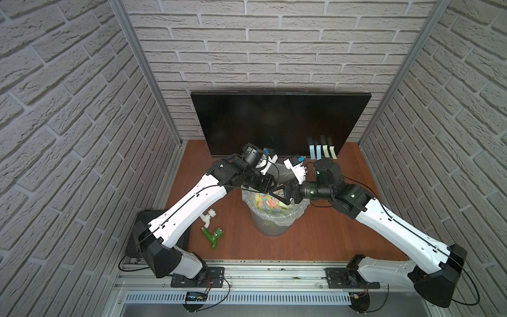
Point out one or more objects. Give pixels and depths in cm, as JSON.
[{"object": "left controller board", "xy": [190, 296], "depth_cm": 73.4}]
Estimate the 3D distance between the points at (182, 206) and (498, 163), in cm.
85.9
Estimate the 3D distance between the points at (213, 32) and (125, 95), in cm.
43.7
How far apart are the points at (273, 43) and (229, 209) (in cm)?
77.7
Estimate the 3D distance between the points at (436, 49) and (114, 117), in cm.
125.0
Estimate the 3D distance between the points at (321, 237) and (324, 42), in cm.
84.8
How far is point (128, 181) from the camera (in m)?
0.795
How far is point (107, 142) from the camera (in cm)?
68.0
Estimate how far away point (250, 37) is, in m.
0.800
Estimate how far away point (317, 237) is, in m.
0.860
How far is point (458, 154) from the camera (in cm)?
64.9
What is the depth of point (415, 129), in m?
0.833
